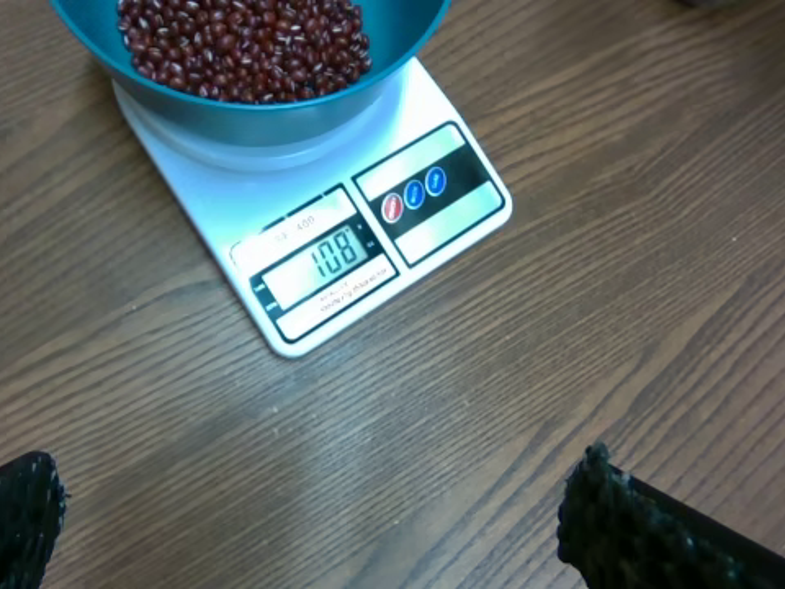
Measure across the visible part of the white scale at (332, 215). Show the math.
Physical size ≈ 15.1 cm
Edge pixels: (198, 229), (432, 80)
Size in pixels = √((432 − 198)² + (229 − 80)²) = 277 px
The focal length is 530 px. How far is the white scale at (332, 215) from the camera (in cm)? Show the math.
Distance = focal length × physical size ÷ size in pixels = 530 × 15.1 ÷ 277 = 28.9 cm
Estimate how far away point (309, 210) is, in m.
0.267
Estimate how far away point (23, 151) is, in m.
0.281
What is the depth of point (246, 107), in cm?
18.5
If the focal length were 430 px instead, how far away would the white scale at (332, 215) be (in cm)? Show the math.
Distance = focal length × physical size ÷ size in pixels = 430 × 15.1 ÷ 277 = 23.4 cm
